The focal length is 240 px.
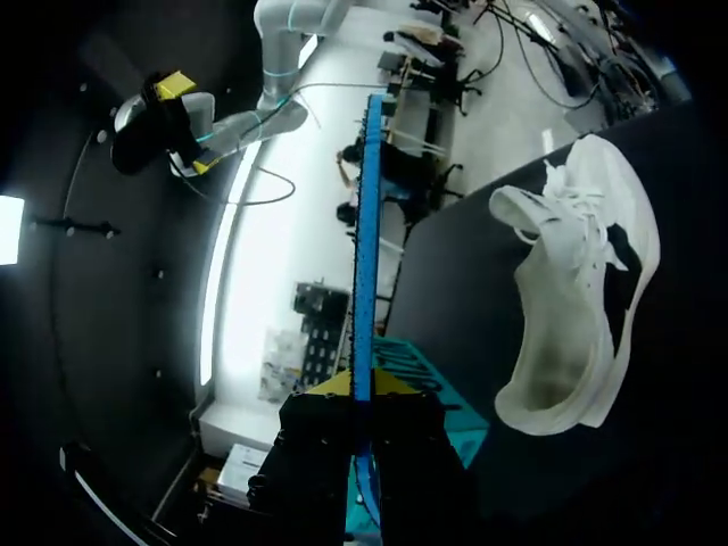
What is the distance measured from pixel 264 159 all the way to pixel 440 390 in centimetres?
365.6

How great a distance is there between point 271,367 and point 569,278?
3597 millimetres

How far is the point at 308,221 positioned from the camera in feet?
10.20

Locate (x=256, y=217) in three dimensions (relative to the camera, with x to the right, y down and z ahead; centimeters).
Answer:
(-150.9, -85.5, 304.3)

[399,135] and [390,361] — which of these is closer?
[390,361]

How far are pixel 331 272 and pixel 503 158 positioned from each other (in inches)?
95.21

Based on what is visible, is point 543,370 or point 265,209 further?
point 265,209

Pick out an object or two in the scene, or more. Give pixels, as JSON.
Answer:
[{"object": "insole", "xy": [364, 251]}, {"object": "shoe", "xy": [580, 308]}]

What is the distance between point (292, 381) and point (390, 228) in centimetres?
260.9

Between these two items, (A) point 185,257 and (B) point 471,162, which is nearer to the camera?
(B) point 471,162

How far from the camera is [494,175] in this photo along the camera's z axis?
158.9 cm

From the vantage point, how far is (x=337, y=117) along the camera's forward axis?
3074 millimetres

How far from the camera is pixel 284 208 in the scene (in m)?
3.08

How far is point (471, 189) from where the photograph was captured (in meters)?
1.93

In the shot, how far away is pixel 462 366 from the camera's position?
37.8cm

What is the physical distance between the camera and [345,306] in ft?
9.17

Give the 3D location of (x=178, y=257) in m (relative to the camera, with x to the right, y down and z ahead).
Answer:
(-2.551, -0.293, 2.553)

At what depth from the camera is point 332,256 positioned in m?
3.15
